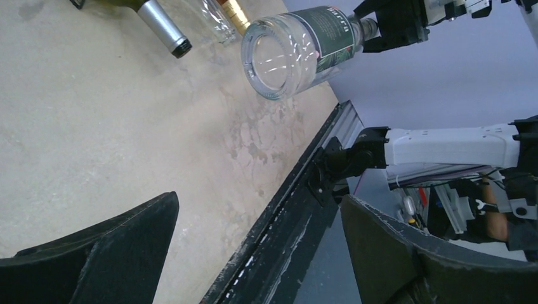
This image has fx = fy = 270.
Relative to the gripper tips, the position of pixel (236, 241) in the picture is lower.
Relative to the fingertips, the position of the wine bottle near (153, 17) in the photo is higher.
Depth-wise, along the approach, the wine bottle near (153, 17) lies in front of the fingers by 264 mm.
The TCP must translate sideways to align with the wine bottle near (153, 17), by 138 mm left.
